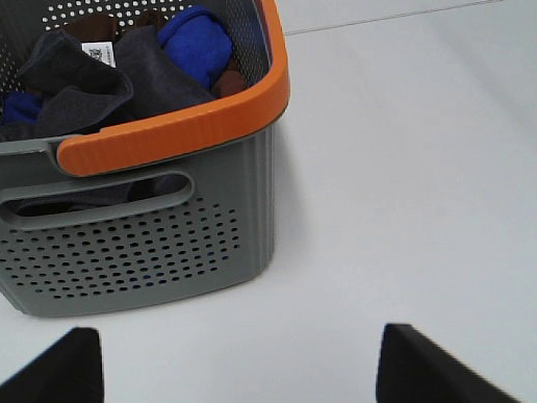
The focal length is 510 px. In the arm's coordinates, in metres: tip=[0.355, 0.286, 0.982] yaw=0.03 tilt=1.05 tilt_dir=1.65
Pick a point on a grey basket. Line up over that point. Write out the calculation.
Grey basket: at (137, 261)
Going straight down, the gripper lands: below the image
Error right in the image ≈ -0.086 m
Error up in the image ≈ 0.168 m
Image right, in the arm's axes = (cos(yaw), sin(yaw)) = (cos(0.03), sin(0.03)) = (1.000, 0.030)
Image up, in the arm's axes = (-sin(yaw), cos(yaw)) = (-0.030, 1.000)
Move = error right * image right + error up * image up = -0.086 * (1.000, 0.030) + 0.168 * (-0.030, 1.000) = (-0.091, 0.165) m
Target = tip + move = (0.355, 0.286) + (-0.091, 0.165) = (0.264, 0.451) m
Length of the move = sqrt((-0.091)^2 + 0.165^2) = 0.188 m
Already lined up (within 0.02 m)? 0.188 >= 0.02, so no
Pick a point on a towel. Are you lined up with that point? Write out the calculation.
Towel: at (79, 84)
Going straight down, the gripper lands: below the image
Error right in the image ≈ -0.143 m
Error up in the image ≈ 0.322 m
Image right, in the arm's axes = (cos(yaw), sin(yaw)) = (cos(0.03), sin(0.03)) = (1.000, 0.030)
Image up, in the arm's axes = (-sin(yaw), cos(yaw)) = (-0.030, 1.000)
Move = error right * image right + error up * image up = -0.143 * (1.000, 0.030) + 0.322 * (-0.030, 1.000) = (-0.153, 0.318) m
Target = tip + move = (0.355, 0.286) + (-0.153, 0.318) = (0.202, 0.604) m
Length of the move = sqrt((-0.153)^2 + 0.318^2) = 0.353 m
Lined up (within 0.02 m)? 0.353 >= 0.02, so no
